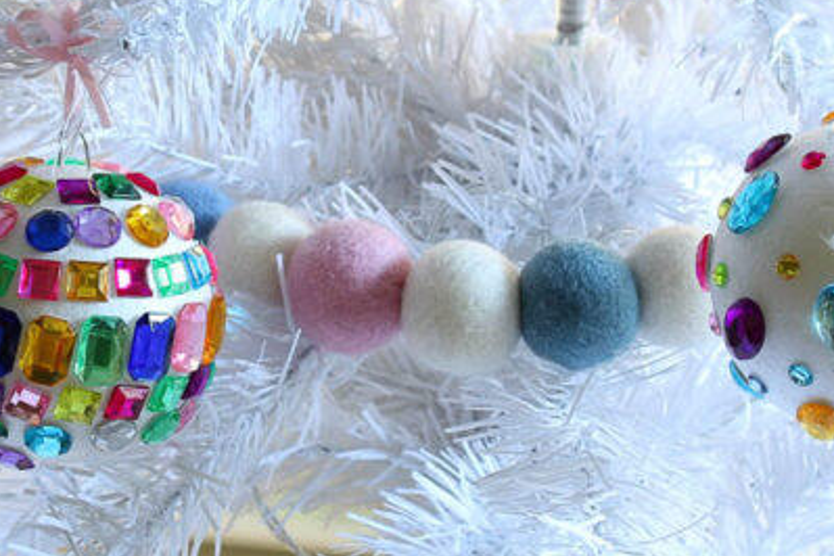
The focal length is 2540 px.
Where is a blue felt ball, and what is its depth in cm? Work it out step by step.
Location: (577, 304)
Edge pixels: (563, 241), (592, 366)
Size in pixels = √((592 - 563)² + (366 - 241)²) = 128 px
True size ≈ 2.8 cm
Distance from the camera = focal length × true size / size in pixels = 2540 × 2.8 / 128 = 55.6 cm
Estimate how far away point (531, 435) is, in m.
0.58
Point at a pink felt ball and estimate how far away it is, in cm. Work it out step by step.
Location: (348, 285)
Edge pixels: (335, 350), (362, 218)
Size in pixels = √((362 - 335)² + (350 - 218)²) = 135 px
True size ≈ 2.9 cm
Distance from the camera = focal length × true size / size in pixels = 2540 × 2.9 / 135 = 54.6 cm
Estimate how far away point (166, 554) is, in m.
0.57
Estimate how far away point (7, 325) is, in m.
0.51
